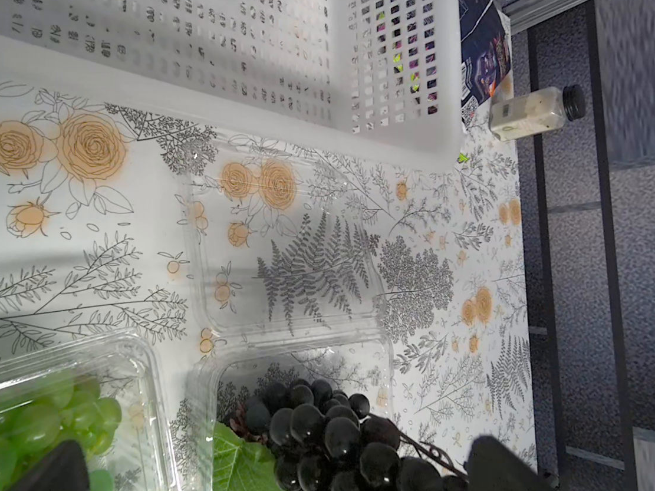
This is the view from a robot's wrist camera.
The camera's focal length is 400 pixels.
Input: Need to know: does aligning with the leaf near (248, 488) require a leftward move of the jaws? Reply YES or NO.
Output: YES
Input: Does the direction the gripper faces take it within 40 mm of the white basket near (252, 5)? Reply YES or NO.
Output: NO
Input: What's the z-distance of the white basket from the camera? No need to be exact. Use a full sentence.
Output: Looking through the camera, the white basket is about 308 mm away.
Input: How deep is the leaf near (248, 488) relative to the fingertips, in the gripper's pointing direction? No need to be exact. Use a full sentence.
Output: Measured along the approach axis, the fingertips are short of the leaf near (248, 488) by 95 mm.
